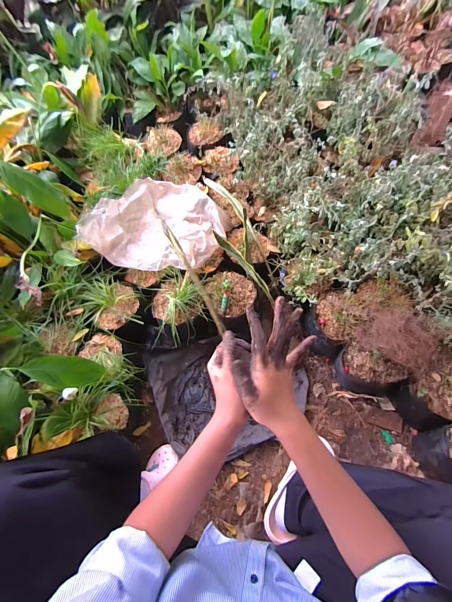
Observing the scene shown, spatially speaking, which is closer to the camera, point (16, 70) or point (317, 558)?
point (317, 558)

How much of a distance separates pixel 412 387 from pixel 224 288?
20.17 inches

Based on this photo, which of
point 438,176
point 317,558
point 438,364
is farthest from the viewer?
point 438,176

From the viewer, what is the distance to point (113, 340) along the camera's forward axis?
2.585 feet

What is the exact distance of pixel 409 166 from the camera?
0.81 meters

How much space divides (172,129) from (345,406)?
1155 millimetres

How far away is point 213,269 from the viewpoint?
2.765 feet

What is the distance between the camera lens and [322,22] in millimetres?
1076

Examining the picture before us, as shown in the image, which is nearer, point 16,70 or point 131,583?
point 131,583

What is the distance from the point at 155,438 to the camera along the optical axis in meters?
0.81

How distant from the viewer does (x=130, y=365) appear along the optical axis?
762 mm

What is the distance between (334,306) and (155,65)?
1.11m

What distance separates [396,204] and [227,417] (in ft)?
2.48

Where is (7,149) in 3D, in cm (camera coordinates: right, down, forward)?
(-76.0, -52.8, 97.5)

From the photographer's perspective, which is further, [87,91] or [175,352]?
[87,91]

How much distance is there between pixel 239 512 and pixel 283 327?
0.59 metres

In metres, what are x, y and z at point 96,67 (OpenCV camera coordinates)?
(-0.513, -0.931, 1.117)

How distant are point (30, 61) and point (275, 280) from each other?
1.22m

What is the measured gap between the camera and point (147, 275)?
85.2 cm

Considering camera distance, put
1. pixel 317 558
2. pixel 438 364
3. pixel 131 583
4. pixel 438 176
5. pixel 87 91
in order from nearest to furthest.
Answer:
pixel 131 583 → pixel 317 558 → pixel 438 364 → pixel 438 176 → pixel 87 91

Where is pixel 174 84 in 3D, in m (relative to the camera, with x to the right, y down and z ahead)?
(-0.204, -0.865, 1.121)

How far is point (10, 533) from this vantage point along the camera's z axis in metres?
0.30

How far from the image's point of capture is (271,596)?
370 mm
